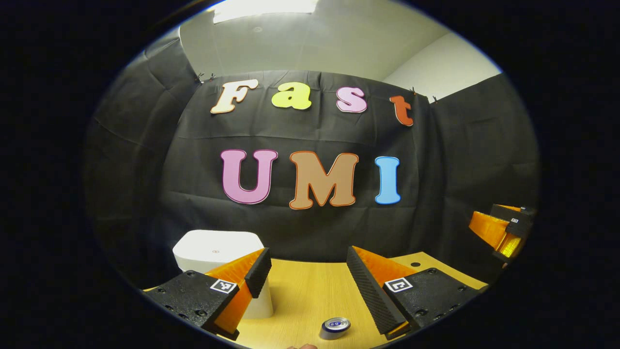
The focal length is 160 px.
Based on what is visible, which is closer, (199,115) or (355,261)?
(355,261)

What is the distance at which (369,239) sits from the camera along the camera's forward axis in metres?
0.692

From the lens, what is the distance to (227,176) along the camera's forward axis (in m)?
0.694

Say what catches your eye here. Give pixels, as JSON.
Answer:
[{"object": "wooden table", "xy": [310, 295]}, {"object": "white desktop bin", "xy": [213, 249]}, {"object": "pop can", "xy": [335, 327]}]

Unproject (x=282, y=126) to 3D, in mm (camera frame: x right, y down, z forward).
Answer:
(-141, -286, 732)

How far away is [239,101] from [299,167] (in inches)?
23.42

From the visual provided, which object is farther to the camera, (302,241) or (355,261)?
(302,241)

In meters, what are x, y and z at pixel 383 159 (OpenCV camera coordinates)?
(0.381, -0.095, 0.725)

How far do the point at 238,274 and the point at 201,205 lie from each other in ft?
2.589

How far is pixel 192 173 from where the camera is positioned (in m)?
0.665

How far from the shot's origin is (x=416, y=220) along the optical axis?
0.688 meters

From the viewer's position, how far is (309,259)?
0.690 metres

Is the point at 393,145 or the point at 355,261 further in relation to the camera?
the point at 393,145

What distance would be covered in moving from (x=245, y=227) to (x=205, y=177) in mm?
365

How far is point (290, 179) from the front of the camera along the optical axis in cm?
70.2

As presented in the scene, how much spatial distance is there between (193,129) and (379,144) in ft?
3.529

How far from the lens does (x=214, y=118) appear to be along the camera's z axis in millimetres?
714

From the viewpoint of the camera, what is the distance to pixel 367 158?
2.394 feet
